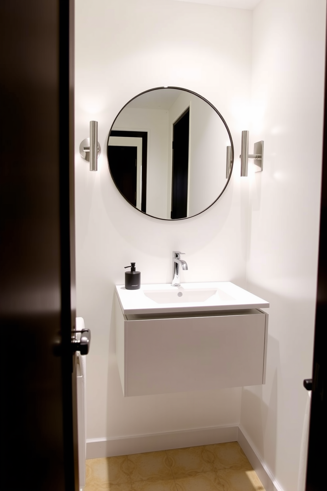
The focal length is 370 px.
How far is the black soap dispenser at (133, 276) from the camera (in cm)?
182.1
